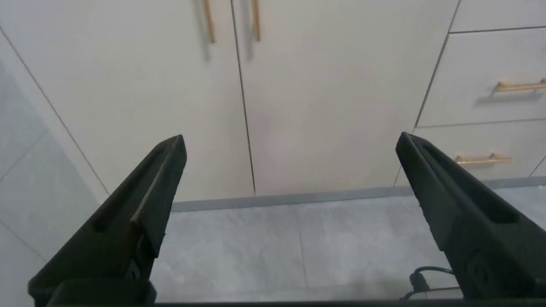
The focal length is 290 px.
[request] Report the depth value at the spot at pixel (24, 216). Report lengths in meters.
[reply] 0.515
[request] Please verify whether the lens is less than 0.9 m from the spot at pixel (256, 132). (Y/N)
[reply] Y
[request] Could you tell me how far apart the spot at pixel (24, 216) and the spot at pixel (66, 79) really are (meters)?
[reply] 0.270
[request] What's the distance from my viewpoint to the spot at pixel (210, 35) (meters)?
[reply] 0.483
[request] please estimate depth for the spot at pixel (66, 79)
Report lengths in meters.
[reply] 0.520
[request] From this vantage point, how far off is the spot at pixel (130, 112) (meters)?
[reply] 0.577
